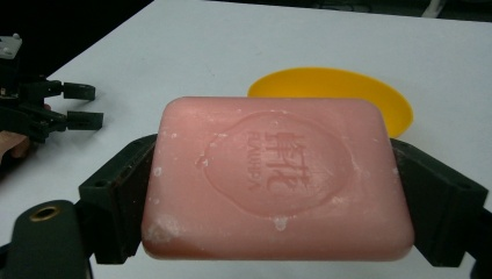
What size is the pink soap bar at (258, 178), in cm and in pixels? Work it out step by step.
Actual size ≈ 7.4 cm
Endpoints: (151, 177), (400, 180)
Size in the image = √((400 − 151)² + (180 − 177)²) = 249 px
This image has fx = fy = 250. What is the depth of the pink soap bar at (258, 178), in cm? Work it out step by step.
Distance from the camera = focal length × actual size ÷ size in the image = 250 × 7.4 ÷ 249 = 7.4 cm
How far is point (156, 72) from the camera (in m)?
0.392
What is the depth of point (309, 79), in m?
0.227
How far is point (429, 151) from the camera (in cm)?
20.8
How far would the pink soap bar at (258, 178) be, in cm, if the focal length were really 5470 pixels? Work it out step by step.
Distance from the camera = focal length × actual size ÷ size in the image = 5470 × 7.4 ÷ 249 = 162.6 cm
